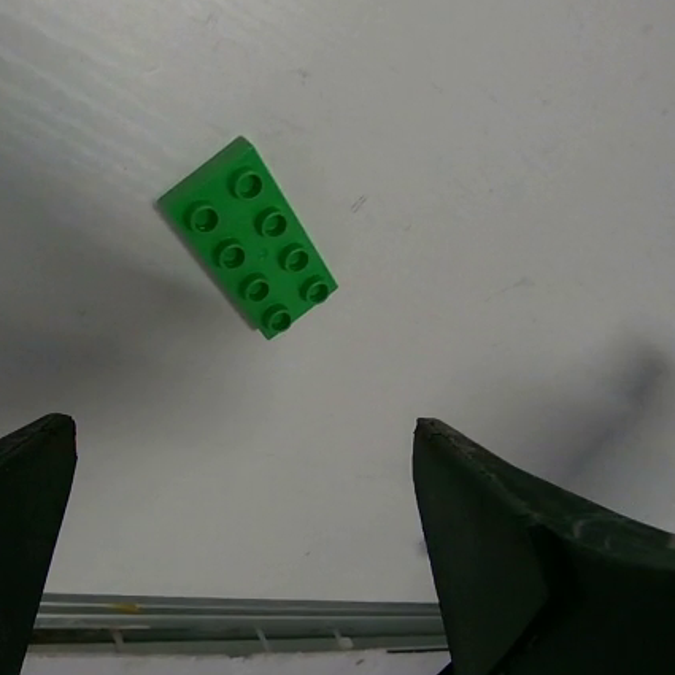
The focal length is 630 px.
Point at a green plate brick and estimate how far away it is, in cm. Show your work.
Location: (231, 210)
Edges: (211, 273), (291, 211)
Span in pixels = sqrt((291 - 211)**2 + (273 - 211)**2) = 101 px
Actual span ~ 3.1 cm
Depth = focal length * actual span / span in pixels = 630 * 3.1 / 101 = 19.3 cm
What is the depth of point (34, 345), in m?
0.196
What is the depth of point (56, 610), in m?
0.277
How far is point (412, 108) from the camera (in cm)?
20.0
